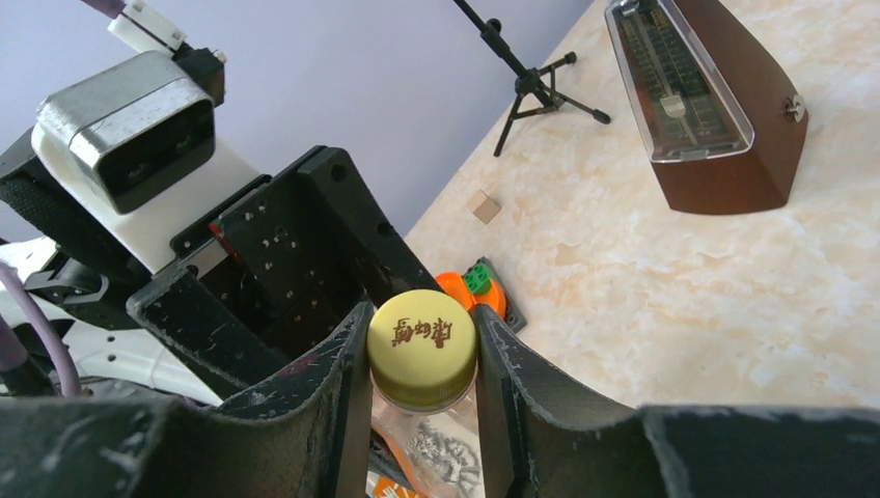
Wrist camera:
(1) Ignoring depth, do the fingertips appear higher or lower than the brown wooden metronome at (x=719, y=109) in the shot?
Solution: lower
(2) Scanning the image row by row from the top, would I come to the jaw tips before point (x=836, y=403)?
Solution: yes
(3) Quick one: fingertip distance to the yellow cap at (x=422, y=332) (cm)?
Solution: approximately 3.2 centimeters
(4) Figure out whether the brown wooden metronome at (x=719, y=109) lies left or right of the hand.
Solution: right
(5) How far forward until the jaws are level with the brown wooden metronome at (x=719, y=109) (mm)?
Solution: approximately 199 millimeters
